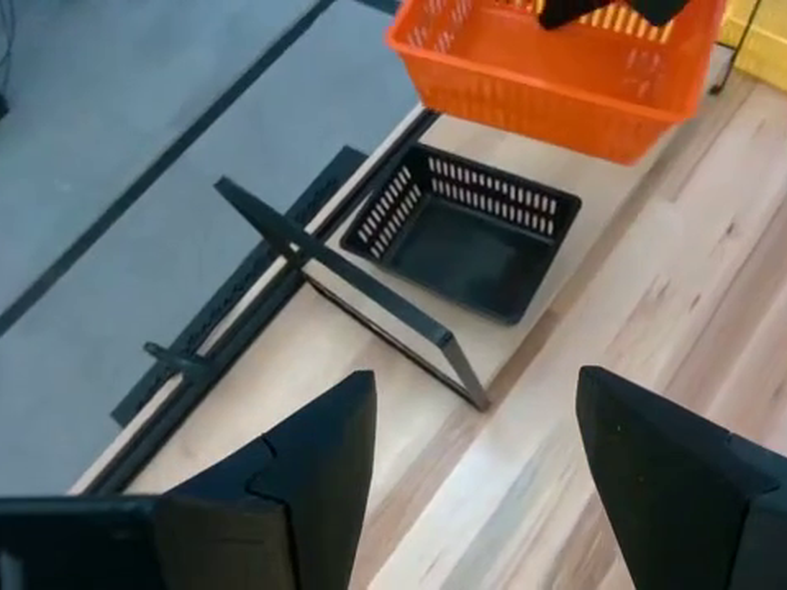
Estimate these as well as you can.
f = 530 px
Question: How should the TCP move, along its own three axes, to reach the red-orange basket seen at (532, 90)?
Answer: 4.3cm right, 6.4cm up and 19.7cm forward to reach the red-orange basket seen at (532, 90).

Question: Please estimate how far the black basket seen at (463, 226) lies ahead of the gripper tips along its pointing axis.
Answer: 36.6cm along the approach axis.

